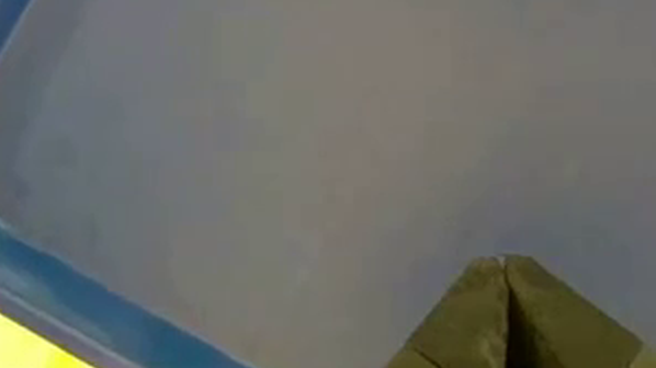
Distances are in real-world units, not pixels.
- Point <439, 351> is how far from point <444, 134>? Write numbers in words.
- Eight inches
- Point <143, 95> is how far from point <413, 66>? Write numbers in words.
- Four inches
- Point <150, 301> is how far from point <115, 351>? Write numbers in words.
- One inch
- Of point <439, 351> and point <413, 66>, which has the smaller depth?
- Point <439, 351>
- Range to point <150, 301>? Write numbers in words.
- Eleven inches
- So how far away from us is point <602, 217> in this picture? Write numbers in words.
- Ten inches
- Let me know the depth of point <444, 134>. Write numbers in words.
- Eleven inches
